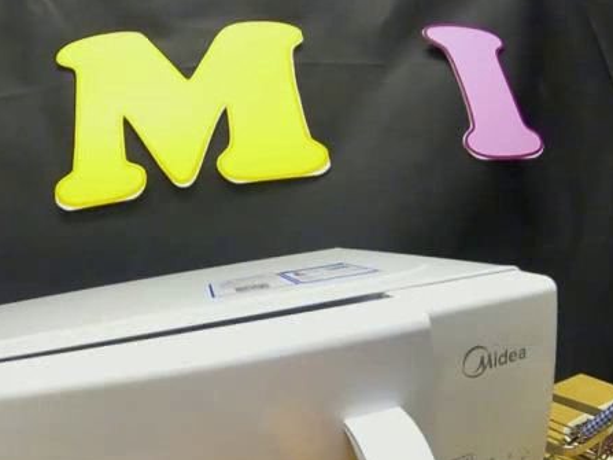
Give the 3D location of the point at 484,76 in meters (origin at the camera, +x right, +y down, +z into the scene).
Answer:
(0.288, -0.307, 0.657)

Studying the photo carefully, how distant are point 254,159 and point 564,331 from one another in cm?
55.8

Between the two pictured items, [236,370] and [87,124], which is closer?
[236,370]

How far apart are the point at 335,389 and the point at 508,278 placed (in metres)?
0.093

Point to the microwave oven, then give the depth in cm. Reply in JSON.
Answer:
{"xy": [159, 437], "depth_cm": 10.9}

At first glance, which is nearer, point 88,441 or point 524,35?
point 88,441

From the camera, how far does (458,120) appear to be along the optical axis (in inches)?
24.68

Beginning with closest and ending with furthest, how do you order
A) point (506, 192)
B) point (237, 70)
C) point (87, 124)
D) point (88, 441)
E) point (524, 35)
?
point (88, 441) < point (87, 124) < point (237, 70) < point (506, 192) < point (524, 35)

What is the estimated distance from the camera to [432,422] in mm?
135

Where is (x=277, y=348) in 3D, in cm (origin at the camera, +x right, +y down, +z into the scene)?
(-0.8, 3.8, 12.1)

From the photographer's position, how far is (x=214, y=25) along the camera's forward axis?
0.552 metres

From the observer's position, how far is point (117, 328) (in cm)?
14.3

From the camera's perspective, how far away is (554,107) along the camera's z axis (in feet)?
2.256

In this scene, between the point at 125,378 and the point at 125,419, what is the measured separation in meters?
0.014

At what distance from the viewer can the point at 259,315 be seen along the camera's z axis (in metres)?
0.148

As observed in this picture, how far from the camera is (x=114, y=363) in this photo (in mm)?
112

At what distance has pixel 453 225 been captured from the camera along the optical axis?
59.5cm

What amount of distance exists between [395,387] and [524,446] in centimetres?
9.1
